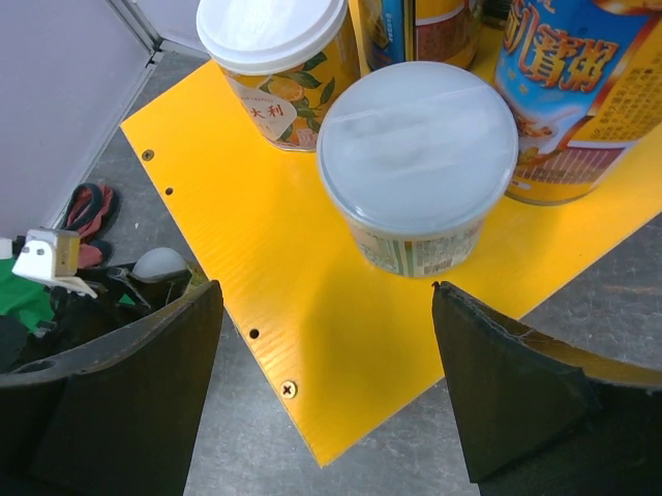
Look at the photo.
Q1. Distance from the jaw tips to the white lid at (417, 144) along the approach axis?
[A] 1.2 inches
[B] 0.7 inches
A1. A

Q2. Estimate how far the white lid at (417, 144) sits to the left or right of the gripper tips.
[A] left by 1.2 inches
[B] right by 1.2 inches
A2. B

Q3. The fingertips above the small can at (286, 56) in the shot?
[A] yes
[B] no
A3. B

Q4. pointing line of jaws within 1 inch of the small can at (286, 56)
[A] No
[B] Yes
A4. A

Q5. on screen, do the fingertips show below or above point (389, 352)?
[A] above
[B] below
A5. A

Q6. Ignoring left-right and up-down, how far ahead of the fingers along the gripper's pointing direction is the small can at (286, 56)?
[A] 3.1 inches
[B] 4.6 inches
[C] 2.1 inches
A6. A

